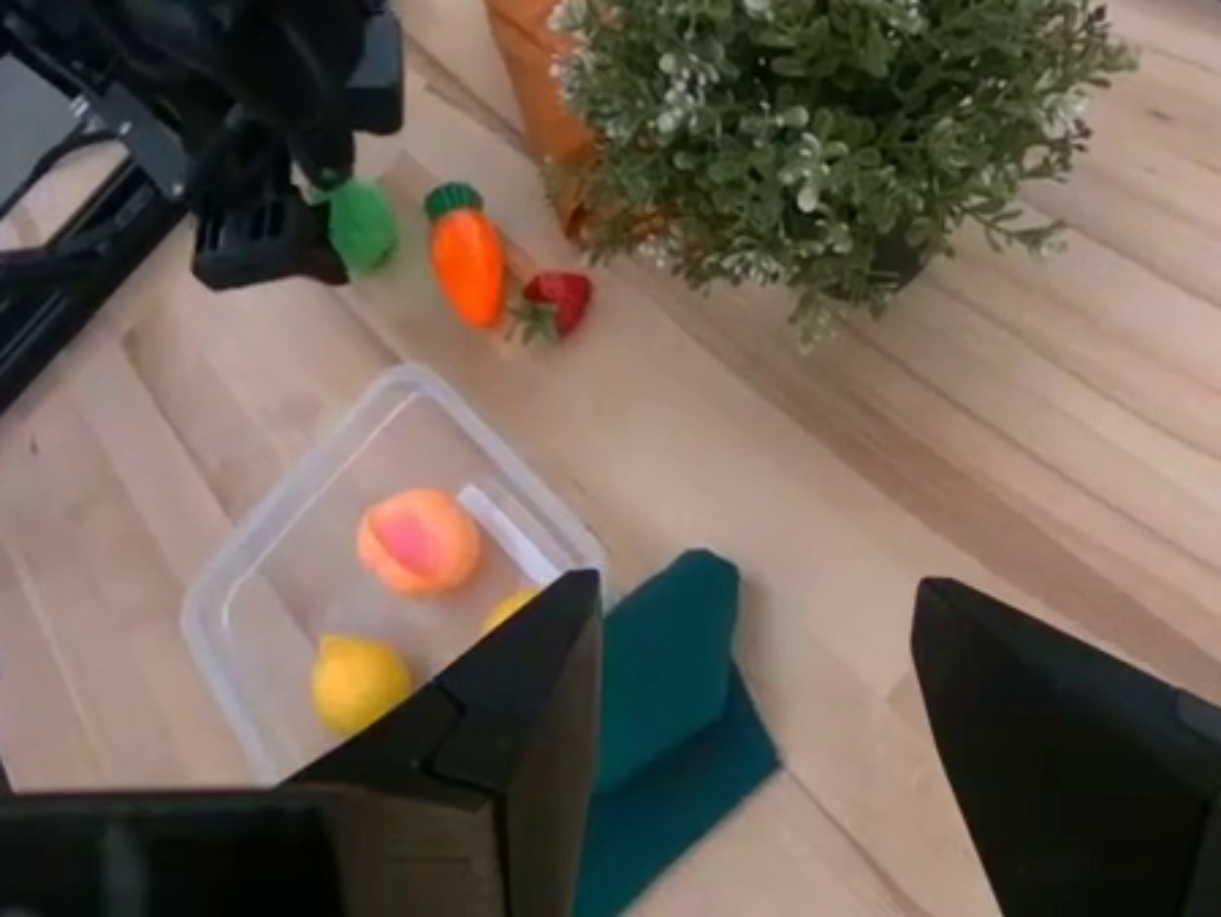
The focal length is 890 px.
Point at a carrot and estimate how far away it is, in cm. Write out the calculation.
Position in the image: (468, 264)
Endpoints: (431, 259), (502, 251)
Apparent size = sqrt((502 - 431)^2 + (259 - 251)^2) = 71 px
True size: about 3.9 cm
Depth = focal length * true size / apparent size = 890 * 3.9 / 71 = 48.9 cm
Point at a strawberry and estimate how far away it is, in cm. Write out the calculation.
Position in the image: (557, 291)
Endpoints: (516, 306), (587, 306)
Apparent size = 587 - 516 = 71 px
True size: about 3.8 cm
Depth = focal length * true size / apparent size = 890 * 3.8 / 71 = 47.6 cm
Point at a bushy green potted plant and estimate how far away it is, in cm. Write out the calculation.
Position in the image: (828, 107)
Endpoints: (598, 153), (1075, 153)
Apparent size = 1075 - 598 = 477 px
True size: about 15.6 cm
Depth = focal length * true size / apparent size = 890 * 15.6 / 477 = 29.1 cm
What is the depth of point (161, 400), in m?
0.575
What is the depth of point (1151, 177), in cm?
38.5
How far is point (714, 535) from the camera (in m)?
0.402
